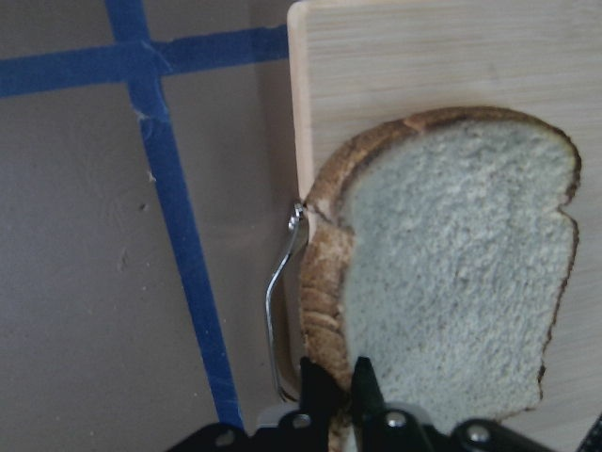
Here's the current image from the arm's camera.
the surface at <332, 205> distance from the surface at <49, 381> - 13 cm
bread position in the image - <451, 273>
